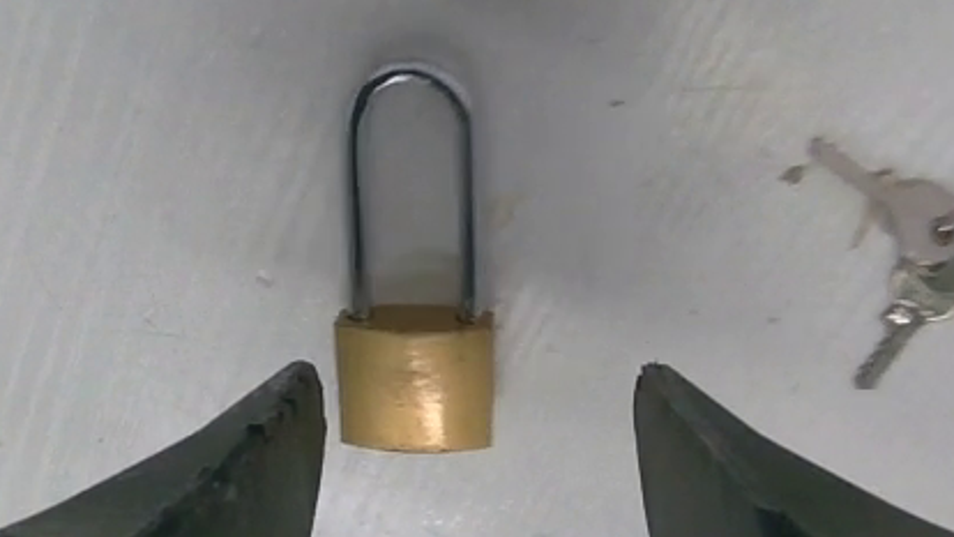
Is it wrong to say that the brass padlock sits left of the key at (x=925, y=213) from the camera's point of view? No.
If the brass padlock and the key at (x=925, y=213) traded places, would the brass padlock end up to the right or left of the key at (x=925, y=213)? Right.
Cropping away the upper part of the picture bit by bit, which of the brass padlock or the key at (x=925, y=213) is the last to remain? The brass padlock.
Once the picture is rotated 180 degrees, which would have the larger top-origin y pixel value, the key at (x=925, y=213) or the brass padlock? The key.
